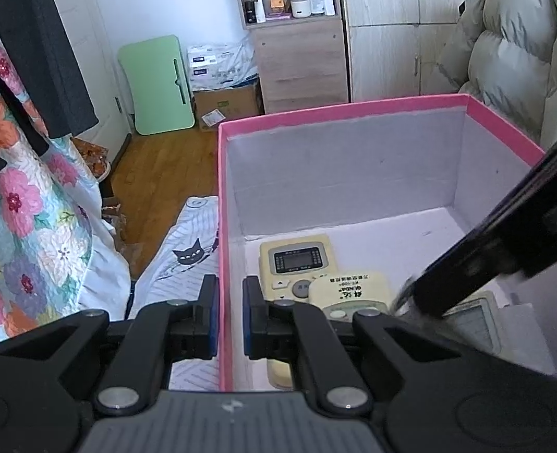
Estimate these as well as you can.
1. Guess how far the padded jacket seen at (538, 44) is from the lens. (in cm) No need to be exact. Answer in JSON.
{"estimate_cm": 73}
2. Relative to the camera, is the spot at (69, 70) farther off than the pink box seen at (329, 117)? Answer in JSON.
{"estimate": true}
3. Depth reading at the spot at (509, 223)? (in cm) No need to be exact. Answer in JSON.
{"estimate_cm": 9}
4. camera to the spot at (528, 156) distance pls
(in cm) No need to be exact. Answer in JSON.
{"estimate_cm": 22}
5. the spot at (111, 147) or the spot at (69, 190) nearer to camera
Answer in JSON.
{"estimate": "spot at (69, 190)"}
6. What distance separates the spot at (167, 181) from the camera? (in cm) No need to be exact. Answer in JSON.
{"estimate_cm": 187}
